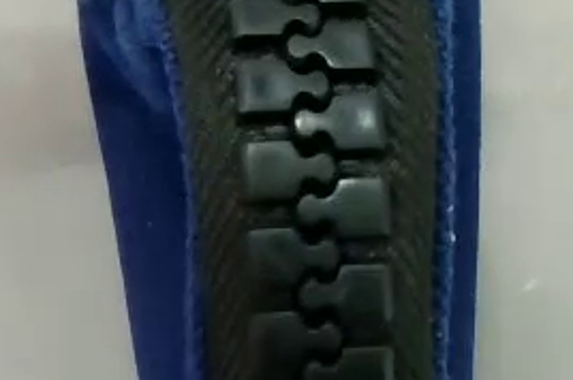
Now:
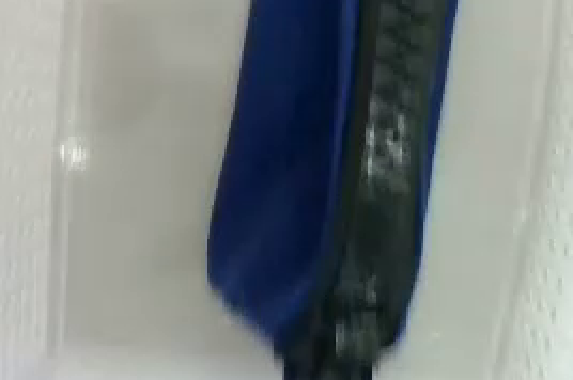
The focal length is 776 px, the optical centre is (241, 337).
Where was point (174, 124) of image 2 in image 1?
out of view
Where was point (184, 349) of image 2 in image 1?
out of view
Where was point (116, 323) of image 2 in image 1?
out of view
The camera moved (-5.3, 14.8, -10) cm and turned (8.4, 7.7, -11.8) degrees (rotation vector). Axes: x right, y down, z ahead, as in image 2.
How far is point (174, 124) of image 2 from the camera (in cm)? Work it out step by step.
Same point in image 1: out of view, so can't triangulate
Depth ~ 28.5 cm
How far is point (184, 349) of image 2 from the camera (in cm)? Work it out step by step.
Same point in image 1: out of view, so can't triangulate
Depth ~ 31.0 cm
